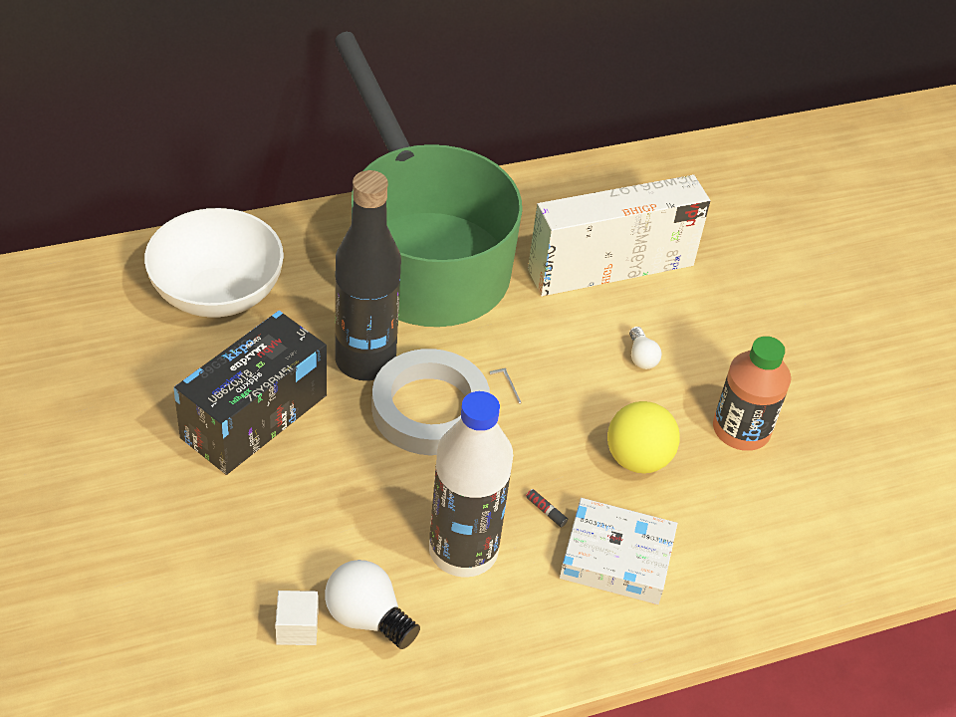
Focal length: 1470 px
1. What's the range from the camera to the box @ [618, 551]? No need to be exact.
129 cm
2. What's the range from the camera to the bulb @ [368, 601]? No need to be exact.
121 cm
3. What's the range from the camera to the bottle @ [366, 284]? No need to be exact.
133 cm
